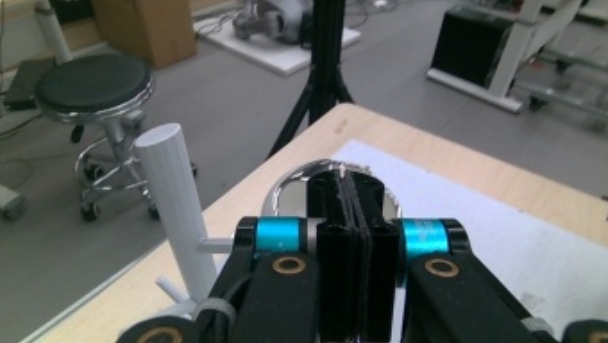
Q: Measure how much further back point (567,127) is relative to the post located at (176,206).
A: 5.3 ft
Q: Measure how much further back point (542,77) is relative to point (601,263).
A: 5.5 ft
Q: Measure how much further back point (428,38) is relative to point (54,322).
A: 4.8 ft
